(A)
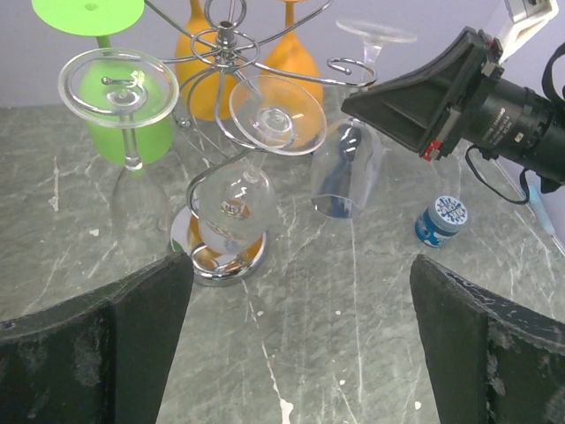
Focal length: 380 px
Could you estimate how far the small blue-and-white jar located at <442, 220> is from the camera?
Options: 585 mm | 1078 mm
585 mm
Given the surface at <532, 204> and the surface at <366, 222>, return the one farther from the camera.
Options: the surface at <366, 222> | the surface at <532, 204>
the surface at <532, 204>
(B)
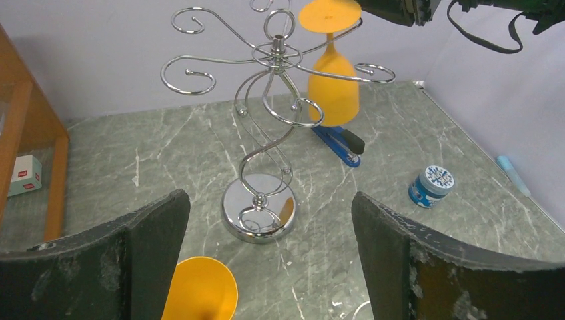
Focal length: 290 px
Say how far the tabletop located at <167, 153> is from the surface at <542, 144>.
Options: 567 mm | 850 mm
850 mm
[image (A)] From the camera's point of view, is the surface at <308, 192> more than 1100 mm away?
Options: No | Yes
No
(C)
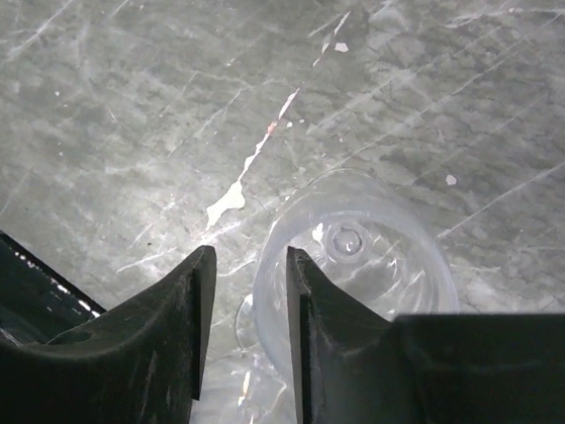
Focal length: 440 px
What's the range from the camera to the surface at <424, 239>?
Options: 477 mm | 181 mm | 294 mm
294 mm
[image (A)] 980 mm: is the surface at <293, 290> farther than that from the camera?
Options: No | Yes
No
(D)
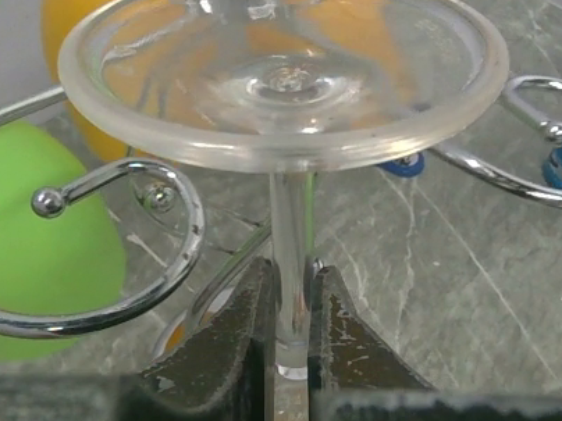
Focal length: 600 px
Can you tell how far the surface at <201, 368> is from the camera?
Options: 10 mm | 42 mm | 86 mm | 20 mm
86 mm
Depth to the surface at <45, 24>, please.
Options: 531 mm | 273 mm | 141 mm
273 mm
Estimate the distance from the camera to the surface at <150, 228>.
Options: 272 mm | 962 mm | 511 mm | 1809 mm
511 mm
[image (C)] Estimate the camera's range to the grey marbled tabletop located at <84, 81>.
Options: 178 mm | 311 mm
311 mm
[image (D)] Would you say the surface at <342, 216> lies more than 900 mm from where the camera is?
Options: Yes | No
No
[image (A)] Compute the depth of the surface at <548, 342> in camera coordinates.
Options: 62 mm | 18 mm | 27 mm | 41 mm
62 mm
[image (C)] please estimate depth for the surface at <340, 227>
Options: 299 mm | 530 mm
299 mm
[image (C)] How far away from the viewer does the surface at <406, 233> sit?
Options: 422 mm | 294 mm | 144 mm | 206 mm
294 mm
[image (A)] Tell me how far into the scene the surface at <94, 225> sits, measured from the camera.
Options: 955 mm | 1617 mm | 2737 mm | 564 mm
564 mm
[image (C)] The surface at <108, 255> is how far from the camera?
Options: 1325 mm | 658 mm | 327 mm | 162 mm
327 mm
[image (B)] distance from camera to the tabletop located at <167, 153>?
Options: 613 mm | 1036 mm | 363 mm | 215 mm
613 mm
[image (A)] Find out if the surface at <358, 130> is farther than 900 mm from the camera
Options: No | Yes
No
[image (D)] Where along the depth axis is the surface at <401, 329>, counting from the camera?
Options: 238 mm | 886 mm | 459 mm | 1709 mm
459 mm
